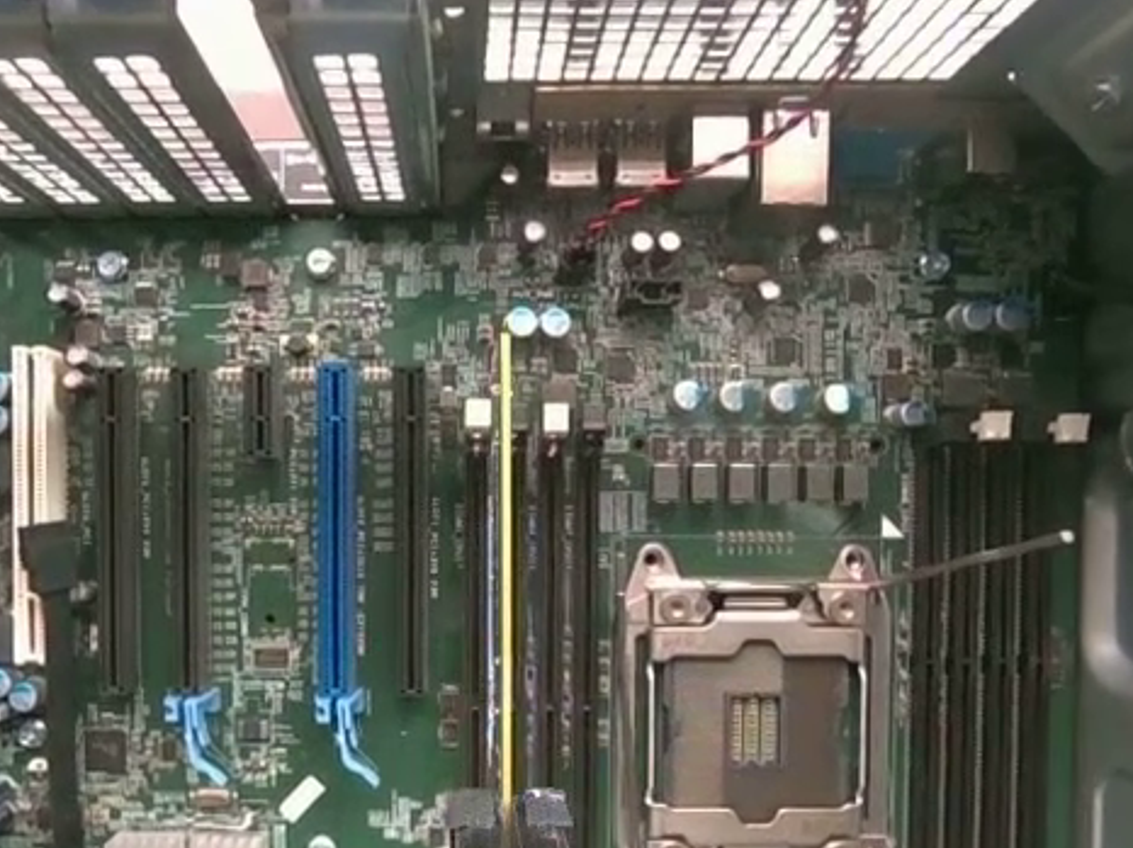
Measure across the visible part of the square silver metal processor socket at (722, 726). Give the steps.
Actual size ~ 7.8 cm
Edge pixels: (613, 726), (891, 726)
Size in the image = 891 - 613 = 278 px
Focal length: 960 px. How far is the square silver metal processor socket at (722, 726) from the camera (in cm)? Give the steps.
Distance from the camera = focal length * actual size / size in the image = 960 * 7.8 / 278 = 26.9 cm
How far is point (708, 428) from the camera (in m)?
0.266
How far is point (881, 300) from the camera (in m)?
0.266
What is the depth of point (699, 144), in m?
0.238
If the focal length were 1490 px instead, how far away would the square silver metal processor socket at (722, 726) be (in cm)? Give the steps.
Distance from the camera = focal length * actual size / size in the image = 1490 * 7.8 / 278 = 41.8 cm
